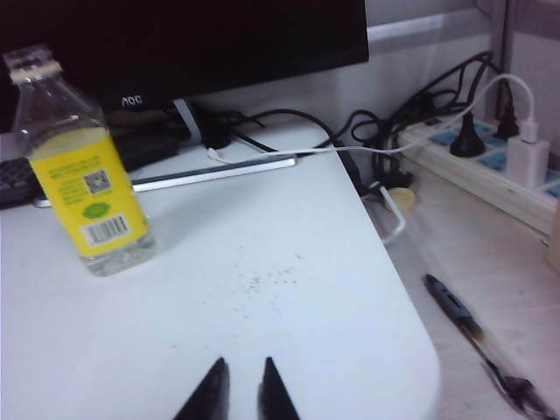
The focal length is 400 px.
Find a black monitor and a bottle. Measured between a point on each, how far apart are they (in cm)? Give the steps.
Black monitor: pixel (136, 54), depth ~ 43.6 cm
Bottle: pixel (61, 130), depth ~ 27.3 cm
Difference across the image ~ 11.5 cm
Depth difference = 43.6 - 27.3 = 16.3 cm
Distance = sqrt(difference across the image**2 + depth difference**2) = sqrt(11.5**2 + 16.3**2) = 19.9 cm
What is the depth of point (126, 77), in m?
0.45
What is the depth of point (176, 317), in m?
0.27
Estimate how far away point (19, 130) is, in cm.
26.9
